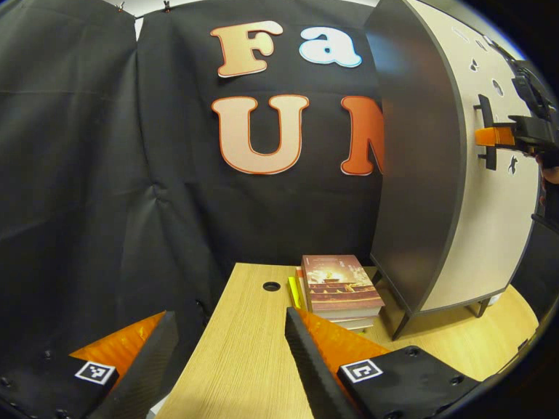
Input: What's the depth to the wooden table near x=238, y=380? I need it in cm. (Use "none" if it's out of view.)
Output: The camera is separated from the wooden table near x=238, y=380 by 35.9 cm.
Input: How far apart, point to point, are the surface at x=363, y=98 and the surface at x=227, y=384? I need it in cm.
Output: The distance of the surface at x=363, y=98 from the surface at x=227, y=384 is about 103.9 cm.
Input: Give me the depth of the tall cabinet near x=413, y=162. I need it in cm. (Use "none" if it's out of view.)
Output: The estimated depth of the tall cabinet near x=413, y=162 from the camera is 49.1 cm.
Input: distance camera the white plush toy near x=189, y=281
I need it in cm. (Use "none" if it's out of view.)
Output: none
Input: closer to camera: the surface at x=294, y=208 or the surface at x=79, y=160?
Output: Of the surface at x=294, y=208 and the surface at x=79, y=160, the shallower in depth is the surface at x=79, y=160.
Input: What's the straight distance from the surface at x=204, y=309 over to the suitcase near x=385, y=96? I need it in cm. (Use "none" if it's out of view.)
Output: none
